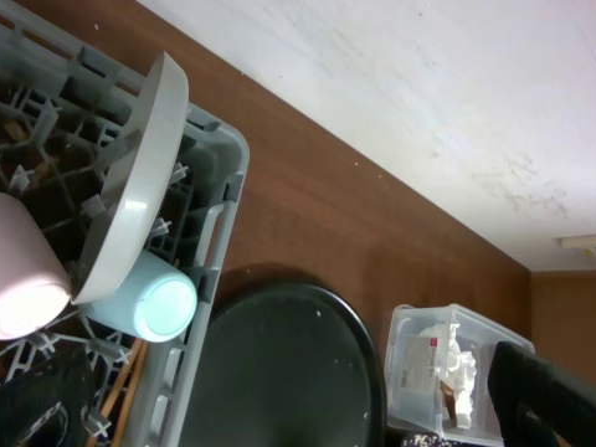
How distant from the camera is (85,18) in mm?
411

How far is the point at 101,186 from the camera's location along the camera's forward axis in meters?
0.386

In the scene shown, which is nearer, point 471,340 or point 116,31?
point 116,31

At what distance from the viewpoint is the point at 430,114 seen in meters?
0.547

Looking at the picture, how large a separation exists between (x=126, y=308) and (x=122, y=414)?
0.409 feet

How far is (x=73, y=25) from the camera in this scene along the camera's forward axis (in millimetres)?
403

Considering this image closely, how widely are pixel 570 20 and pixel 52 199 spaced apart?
0.505m

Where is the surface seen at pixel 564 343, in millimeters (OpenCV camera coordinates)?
(643, 289, 970)

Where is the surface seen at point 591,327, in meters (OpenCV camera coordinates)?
(0.686, 0.242, 0.939)

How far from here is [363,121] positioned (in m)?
0.590

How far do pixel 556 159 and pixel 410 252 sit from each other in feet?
0.875

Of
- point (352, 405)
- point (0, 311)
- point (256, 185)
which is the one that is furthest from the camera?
point (352, 405)

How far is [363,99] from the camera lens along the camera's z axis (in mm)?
545

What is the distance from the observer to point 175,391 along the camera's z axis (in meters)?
0.325

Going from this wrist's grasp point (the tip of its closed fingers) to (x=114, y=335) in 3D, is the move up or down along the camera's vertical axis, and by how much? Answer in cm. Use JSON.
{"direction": "down", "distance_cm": 7.0}

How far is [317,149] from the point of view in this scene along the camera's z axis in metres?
0.607

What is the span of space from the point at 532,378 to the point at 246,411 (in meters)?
0.440

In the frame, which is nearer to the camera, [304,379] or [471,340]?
[304,379]

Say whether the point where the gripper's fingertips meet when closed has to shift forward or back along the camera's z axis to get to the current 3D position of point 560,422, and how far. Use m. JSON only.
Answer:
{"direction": "back", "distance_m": 0.023}

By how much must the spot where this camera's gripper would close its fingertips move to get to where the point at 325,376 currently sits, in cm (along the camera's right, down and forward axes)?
(4.0, 17.6, 45.5)

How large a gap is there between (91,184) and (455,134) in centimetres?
47.4

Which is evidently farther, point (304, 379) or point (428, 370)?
point (428, 370)

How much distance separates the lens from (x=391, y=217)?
2.304ft

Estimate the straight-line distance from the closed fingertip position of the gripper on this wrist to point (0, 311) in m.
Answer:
0.242

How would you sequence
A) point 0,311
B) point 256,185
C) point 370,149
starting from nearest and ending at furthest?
1. point 0,311
2. point 256,185
3. point 370,149

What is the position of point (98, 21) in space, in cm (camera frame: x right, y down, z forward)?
(-21.0, -21.3, 42.0)

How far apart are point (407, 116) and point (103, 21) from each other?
1.275 ft
